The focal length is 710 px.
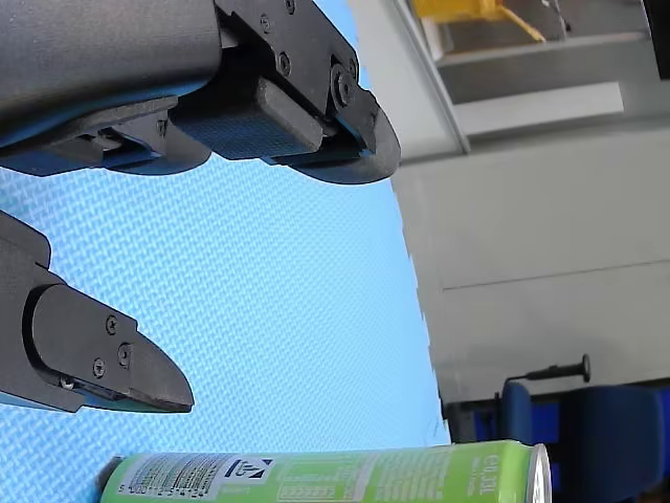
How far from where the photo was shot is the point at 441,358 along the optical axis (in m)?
2.55

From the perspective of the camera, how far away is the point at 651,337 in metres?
2.24

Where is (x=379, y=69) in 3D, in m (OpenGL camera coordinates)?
(0.302, 0.695, -2.155)

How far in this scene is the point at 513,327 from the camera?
95.19 inches

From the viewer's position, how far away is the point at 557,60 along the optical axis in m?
2.23

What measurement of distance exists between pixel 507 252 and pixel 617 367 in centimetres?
61.3

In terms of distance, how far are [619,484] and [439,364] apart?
858 millimetres

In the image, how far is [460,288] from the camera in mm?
2457

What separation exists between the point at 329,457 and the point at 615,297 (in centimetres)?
236.0

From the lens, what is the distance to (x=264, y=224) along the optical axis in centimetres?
37.3

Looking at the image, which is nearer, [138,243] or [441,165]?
[138,243]

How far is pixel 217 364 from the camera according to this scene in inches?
12.14

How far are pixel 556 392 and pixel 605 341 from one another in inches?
10.46

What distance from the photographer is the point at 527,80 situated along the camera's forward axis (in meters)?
2.32

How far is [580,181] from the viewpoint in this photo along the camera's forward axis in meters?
2.22

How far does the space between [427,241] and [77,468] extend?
2.33m

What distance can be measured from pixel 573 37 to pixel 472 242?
86.0cm

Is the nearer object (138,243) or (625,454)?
(138,243)

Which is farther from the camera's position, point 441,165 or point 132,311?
point 441,165

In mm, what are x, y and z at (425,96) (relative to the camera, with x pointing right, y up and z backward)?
(464, 628, -2226)

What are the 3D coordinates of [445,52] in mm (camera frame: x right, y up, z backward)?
(572, 835, -2340)
